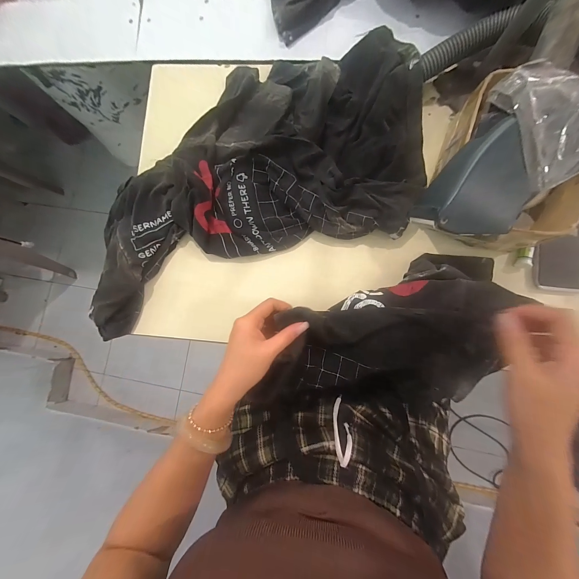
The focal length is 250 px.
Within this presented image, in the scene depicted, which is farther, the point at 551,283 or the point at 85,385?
the point at 85,385

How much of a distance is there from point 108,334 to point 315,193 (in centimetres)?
43.1

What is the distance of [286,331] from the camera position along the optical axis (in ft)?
0.983

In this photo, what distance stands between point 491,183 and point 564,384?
18.7 centimetres

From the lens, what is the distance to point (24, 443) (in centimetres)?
85.4

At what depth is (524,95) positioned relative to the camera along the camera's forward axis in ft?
0.484

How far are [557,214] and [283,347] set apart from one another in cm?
40.9

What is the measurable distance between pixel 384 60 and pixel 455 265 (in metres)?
0.377

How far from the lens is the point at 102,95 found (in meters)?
0.927

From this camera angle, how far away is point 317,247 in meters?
0.437

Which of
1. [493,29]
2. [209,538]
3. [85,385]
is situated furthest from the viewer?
[85,385]

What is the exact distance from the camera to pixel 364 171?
0.412 meters

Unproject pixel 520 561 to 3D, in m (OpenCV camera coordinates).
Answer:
(0.219, 0.258, 0.235)

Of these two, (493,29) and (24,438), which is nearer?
(493,29)

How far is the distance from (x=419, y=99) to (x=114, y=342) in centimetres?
145.7

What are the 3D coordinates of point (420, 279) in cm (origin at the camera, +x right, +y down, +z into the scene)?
(19.9, -1.5, 37.6)

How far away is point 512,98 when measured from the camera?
0.152 meters

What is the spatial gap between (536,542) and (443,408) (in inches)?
8.63

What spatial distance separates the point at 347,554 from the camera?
8.92 inches

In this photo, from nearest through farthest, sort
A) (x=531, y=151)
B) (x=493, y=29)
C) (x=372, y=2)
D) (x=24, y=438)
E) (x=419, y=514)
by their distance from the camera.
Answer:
(x=531, y=151)
(x=419, y=514)
(x=493, y=29)
(x=372, y=2)
(x=24, y=438)

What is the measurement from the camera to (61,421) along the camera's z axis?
941 mm

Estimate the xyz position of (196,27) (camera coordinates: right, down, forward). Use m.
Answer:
(-0.183, -0.514, 0.487)

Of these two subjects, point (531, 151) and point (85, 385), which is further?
point (85, 385)
